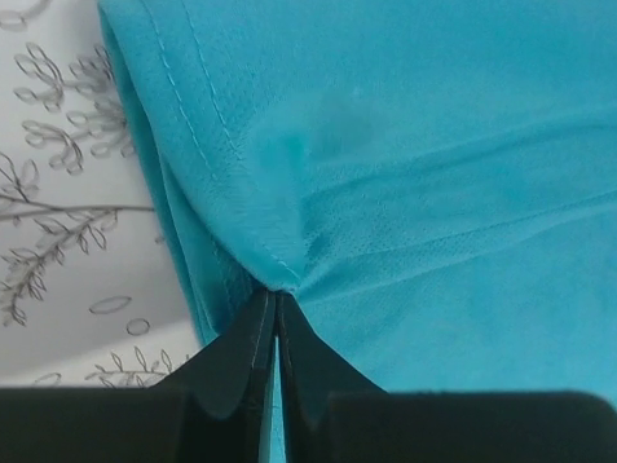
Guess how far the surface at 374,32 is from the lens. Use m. 0.139 metres.
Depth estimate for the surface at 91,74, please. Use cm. 11.6 centimetres.
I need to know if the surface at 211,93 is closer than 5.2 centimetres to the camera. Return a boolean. False
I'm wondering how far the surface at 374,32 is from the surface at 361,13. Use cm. 0.7 centimetres.
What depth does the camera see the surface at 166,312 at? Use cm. 14.9 centimetres.
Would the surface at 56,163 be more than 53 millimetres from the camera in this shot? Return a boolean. True
